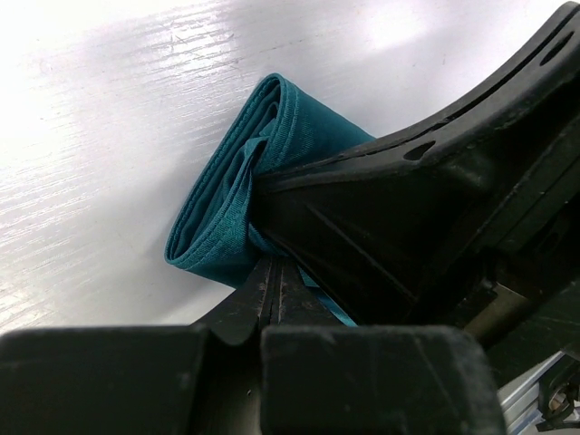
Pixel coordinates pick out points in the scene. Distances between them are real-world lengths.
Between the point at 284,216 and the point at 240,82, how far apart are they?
0.057m

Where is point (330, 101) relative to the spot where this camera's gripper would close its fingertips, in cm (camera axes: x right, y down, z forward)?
(2.3, -7.1, 1.2)

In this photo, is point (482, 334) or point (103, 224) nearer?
point (482, 334)

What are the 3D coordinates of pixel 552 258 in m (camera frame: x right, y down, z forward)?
(0.060, 0.008, 0.081)

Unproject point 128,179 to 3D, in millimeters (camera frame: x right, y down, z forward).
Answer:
(-61, -16, 131)

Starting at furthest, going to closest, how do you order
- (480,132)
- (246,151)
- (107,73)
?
(246,151), (107,73), (480,132)

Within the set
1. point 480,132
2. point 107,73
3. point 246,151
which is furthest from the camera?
point 246,151

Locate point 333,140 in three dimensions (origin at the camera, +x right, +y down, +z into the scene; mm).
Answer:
(18, -37, 160)

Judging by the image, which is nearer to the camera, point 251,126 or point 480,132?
point 480,132

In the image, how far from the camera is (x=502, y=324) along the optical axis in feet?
0.285

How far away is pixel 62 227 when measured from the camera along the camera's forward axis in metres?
0.125

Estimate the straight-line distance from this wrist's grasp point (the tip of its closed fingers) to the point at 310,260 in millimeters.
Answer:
22

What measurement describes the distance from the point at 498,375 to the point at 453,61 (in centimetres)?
16.3

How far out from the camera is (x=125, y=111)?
0.408ft

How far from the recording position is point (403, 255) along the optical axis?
0.108 metres

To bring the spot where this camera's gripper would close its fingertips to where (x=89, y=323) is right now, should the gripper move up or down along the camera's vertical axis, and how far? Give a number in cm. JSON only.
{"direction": "down", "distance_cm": 2.4}

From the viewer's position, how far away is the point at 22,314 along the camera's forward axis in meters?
0.127

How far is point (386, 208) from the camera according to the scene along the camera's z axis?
0.341 feet

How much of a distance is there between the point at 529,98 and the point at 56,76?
0.132 metres

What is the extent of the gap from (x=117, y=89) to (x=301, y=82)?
73 mm

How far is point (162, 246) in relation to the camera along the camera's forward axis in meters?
0.144

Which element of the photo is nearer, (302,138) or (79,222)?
(79,222)

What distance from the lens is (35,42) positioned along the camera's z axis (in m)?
0.108

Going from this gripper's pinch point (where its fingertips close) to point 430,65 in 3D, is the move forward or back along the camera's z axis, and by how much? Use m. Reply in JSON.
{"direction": "forward", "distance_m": 0.033}

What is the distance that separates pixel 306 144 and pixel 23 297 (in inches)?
4.78

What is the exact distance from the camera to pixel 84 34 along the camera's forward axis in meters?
0.113

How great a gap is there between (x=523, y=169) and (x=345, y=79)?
4.10 inches
